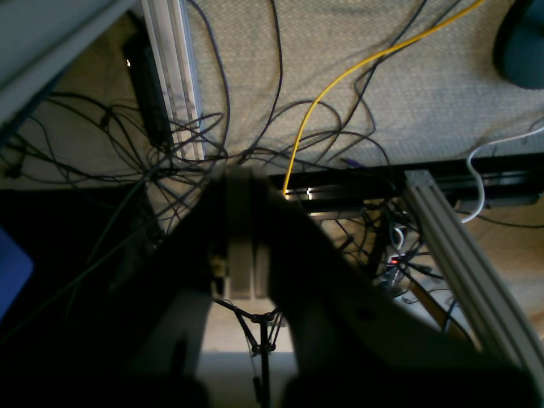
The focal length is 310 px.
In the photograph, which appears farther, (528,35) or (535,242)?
(535,242)

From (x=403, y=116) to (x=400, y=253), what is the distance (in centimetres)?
41.7

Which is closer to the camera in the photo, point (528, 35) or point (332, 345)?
point (332, 345)

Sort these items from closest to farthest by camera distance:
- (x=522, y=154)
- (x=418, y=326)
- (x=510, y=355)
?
1. (x=418, y=326)
2. (x=510, y=355)
3. (x=522, y=154)

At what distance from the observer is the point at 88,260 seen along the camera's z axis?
675 mm

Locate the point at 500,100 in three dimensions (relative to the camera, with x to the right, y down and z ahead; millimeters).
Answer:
(484, -221, 697)

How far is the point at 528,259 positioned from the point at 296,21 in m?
1.12

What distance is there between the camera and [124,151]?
71.5 cm

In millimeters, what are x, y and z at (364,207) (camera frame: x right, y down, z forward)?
(238, 10, 830)

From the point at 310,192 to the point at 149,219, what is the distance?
44.8cm

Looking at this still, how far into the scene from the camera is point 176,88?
23.03 inches

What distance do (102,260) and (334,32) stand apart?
2.192ft

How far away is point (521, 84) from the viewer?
25.41 inches

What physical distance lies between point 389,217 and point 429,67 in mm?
391

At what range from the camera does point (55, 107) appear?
0.63 m

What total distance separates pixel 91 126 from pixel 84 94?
76mm

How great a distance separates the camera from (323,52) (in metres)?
0.60

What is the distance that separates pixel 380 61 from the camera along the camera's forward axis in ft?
2.03

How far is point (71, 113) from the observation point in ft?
2.11

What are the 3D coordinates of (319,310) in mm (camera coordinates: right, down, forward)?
(10, 23, 67)

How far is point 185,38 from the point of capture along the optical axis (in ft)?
1.74

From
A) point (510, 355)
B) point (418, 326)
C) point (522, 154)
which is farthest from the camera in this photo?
point (522, 154)
